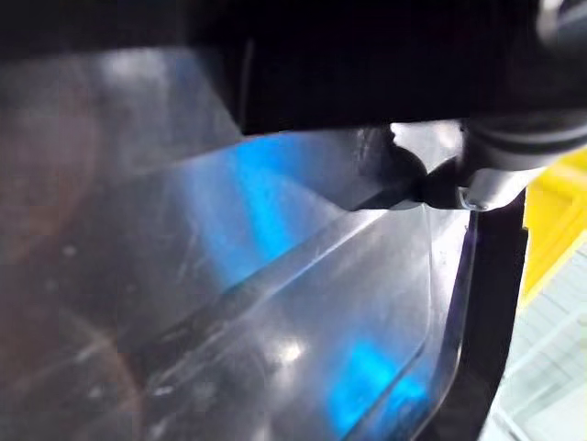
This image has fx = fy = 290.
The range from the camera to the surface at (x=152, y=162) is 6.6 centimeters.
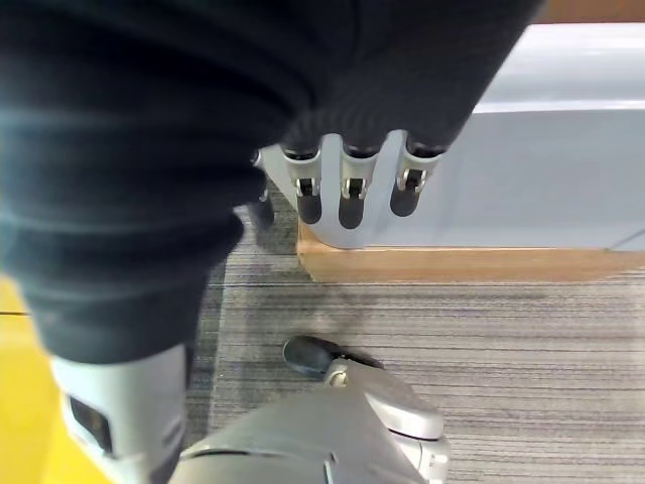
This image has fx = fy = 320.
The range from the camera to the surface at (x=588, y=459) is 48.3 centimeters.
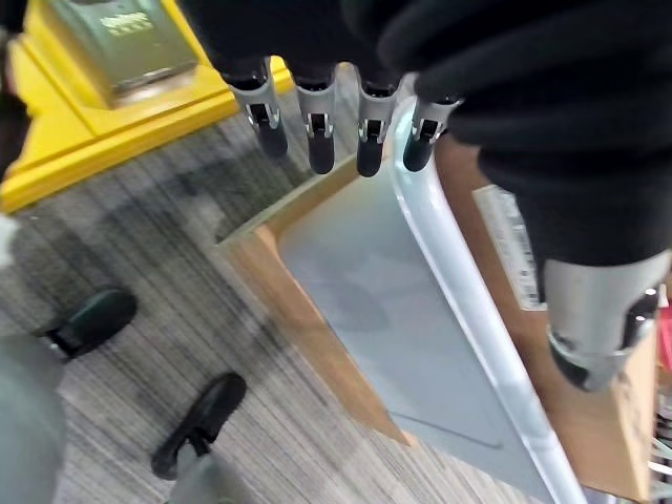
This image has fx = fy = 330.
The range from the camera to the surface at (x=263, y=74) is 10.0 centimeters.
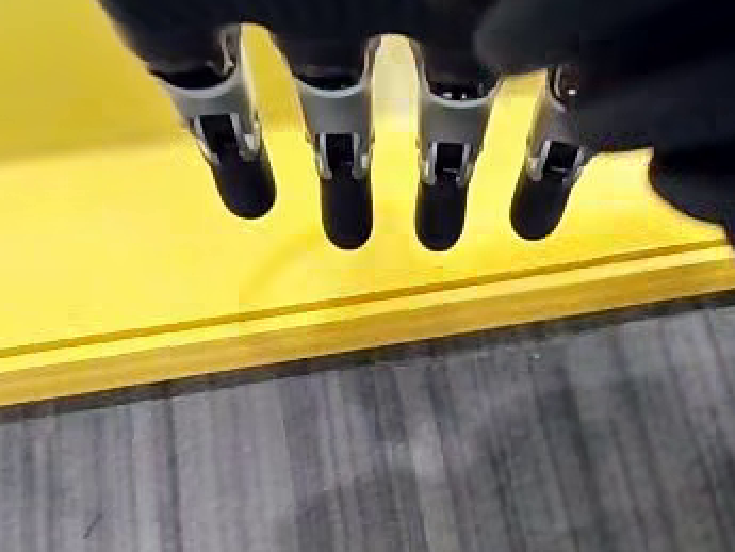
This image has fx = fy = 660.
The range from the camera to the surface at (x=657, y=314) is 61.5 centimeters.
